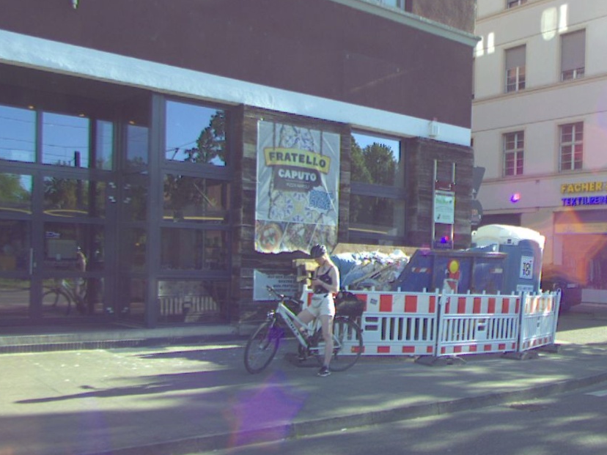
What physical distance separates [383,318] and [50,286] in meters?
7.20

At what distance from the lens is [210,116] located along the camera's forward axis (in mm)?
12521

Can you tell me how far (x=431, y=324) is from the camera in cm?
1148

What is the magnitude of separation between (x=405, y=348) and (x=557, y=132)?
65.3 feet

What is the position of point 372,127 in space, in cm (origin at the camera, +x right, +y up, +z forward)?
(138, 191, 1451)

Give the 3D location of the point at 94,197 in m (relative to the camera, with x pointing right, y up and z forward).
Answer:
(-3.71, 0.51, 13.46)

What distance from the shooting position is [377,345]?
418 inches

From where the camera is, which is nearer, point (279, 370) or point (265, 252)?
point (279, 370)

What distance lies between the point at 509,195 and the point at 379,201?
13.6 metres

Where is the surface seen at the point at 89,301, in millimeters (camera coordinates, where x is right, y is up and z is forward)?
(-3773, -1273, 13216)

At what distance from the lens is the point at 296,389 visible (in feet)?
27.0

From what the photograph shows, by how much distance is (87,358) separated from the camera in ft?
32.2

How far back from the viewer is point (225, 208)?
1289cm

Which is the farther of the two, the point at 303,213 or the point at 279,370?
the point at 303,213

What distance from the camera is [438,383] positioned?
8.91m

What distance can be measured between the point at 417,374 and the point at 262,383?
2.18 metres

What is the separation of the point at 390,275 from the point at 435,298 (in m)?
1.00

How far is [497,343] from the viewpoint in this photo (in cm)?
1176

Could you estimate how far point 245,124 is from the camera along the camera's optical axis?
41.2ft

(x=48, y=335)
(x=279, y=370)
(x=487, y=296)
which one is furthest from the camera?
(x=487, y=296)

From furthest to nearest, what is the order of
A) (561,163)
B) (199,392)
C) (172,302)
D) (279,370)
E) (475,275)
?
1. (561,163)
2. (172,302)
3. (475,275)
4. (279,370)
5. (199,392)

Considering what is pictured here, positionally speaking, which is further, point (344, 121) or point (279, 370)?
point (344, 121)

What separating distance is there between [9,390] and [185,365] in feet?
7.67
